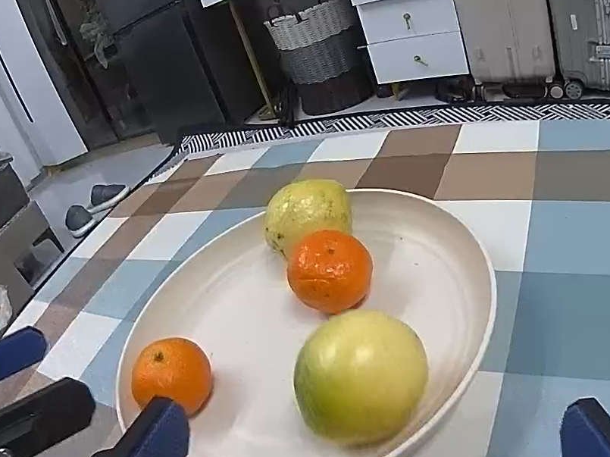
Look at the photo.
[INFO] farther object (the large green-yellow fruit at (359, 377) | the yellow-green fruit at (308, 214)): yellow-green fruit
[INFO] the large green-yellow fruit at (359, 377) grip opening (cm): 5.5
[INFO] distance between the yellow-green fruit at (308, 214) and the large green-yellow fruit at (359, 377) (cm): 12.7
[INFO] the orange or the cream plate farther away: cream plate
